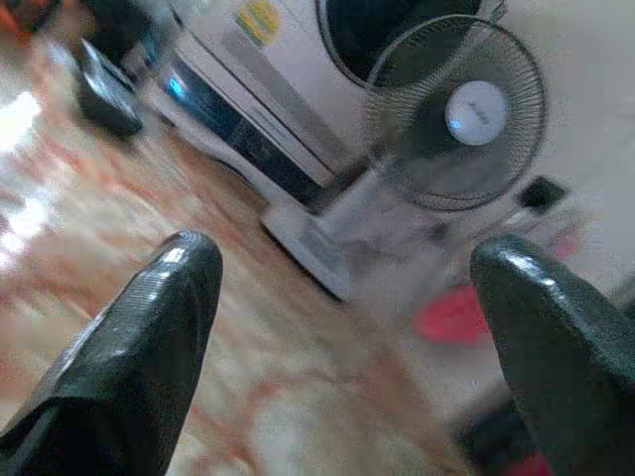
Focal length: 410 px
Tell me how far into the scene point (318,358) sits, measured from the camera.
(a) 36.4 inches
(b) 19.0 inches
(b) 19.0 inches
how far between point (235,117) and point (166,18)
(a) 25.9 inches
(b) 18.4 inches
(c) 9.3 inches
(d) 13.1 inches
(c) 9.3 inches
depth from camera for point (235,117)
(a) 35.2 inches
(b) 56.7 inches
(a) 35.2 inches
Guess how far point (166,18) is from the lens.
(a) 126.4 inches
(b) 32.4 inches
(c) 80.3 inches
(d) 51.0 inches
(b) 32.4 inches
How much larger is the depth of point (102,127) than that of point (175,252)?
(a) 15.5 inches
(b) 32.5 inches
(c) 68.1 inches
(a) 15.5 inches
